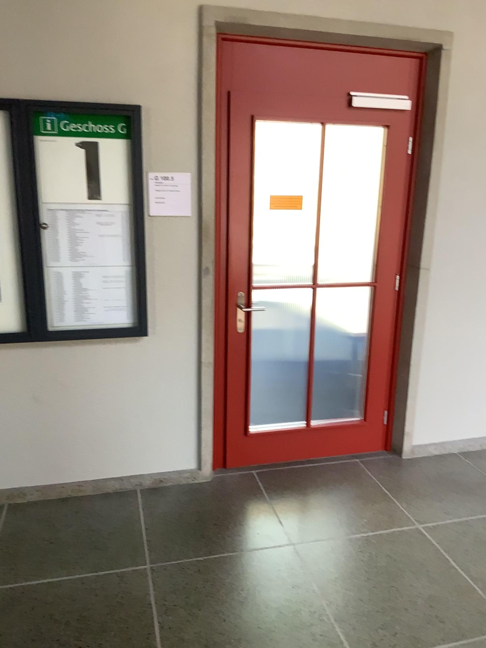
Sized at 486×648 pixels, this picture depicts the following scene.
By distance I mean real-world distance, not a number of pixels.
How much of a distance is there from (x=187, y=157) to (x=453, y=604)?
234cm

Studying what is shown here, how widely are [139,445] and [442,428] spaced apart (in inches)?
76.3

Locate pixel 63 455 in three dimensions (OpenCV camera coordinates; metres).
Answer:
(-0.96, 0.74, 2.90)

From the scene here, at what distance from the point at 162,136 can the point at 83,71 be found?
17.7 inches

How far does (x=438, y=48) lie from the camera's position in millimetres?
2898

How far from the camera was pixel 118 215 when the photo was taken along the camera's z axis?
2680 millimetres

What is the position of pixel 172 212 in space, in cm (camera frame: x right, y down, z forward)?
(-36, -53, 274)

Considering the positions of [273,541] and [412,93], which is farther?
[412,93]

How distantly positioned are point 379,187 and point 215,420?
162cm

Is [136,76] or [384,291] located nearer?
[136,76]

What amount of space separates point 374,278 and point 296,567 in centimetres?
168

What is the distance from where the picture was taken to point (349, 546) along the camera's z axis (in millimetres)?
2543

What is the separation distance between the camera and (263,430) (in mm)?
3215

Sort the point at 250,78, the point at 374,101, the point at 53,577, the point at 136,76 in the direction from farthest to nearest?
the point at 374,101, the point at 250,78, the point at 136,76, the point at 53,577

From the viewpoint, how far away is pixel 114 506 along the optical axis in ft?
9.18

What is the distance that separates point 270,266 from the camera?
299 cm

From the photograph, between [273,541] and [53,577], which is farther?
[273,541]

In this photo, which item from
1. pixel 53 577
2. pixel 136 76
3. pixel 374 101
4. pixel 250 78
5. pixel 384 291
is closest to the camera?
pixel 53 577

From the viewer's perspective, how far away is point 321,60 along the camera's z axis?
2.84 meters

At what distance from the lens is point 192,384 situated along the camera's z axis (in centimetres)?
298

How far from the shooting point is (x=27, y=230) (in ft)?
8.43

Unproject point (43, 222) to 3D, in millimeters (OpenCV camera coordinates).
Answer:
(-956, -452, 2592)

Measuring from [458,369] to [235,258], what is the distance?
62.7 inches
